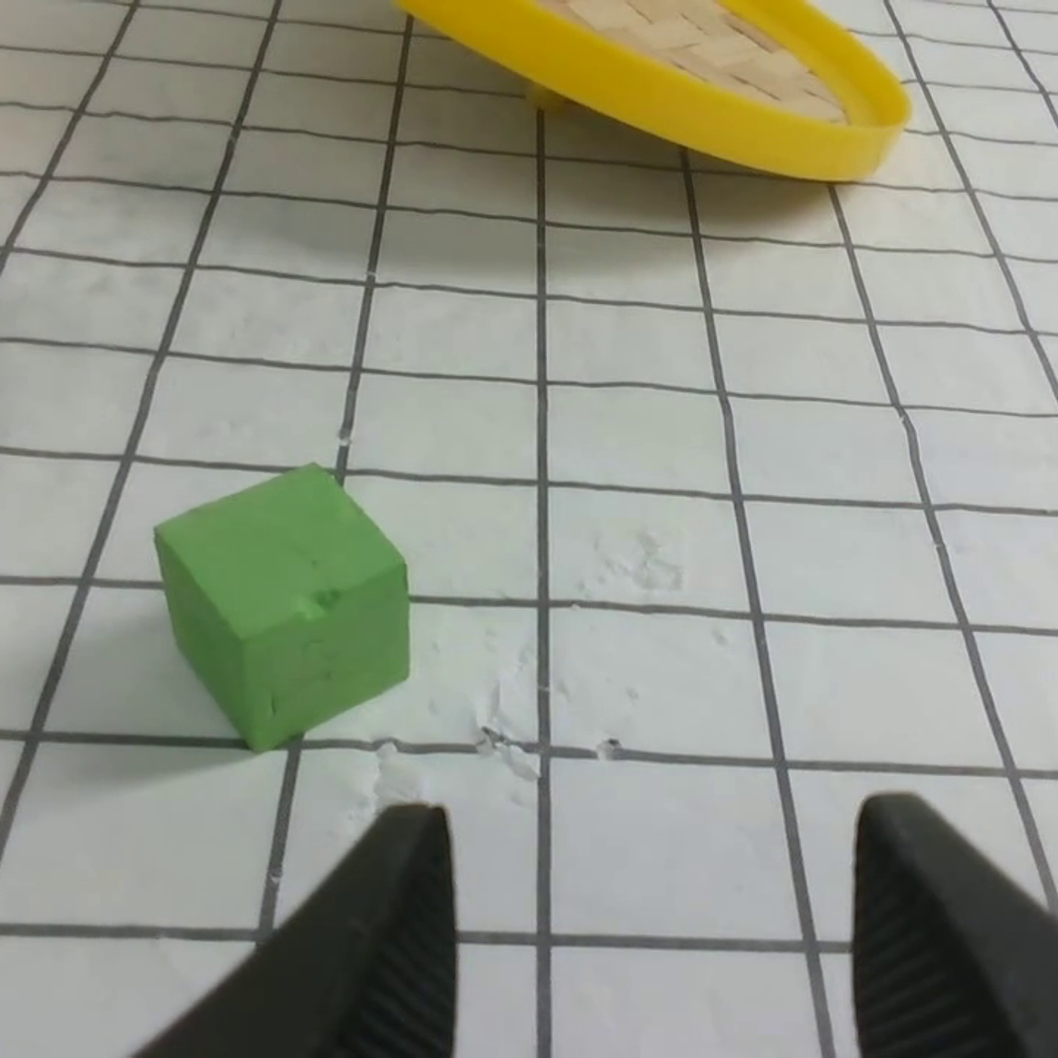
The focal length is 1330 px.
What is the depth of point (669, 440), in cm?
33.0
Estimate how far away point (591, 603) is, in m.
0.289
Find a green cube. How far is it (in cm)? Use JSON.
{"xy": [284, 604], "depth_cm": 23.4}
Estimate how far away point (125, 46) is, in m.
0.451
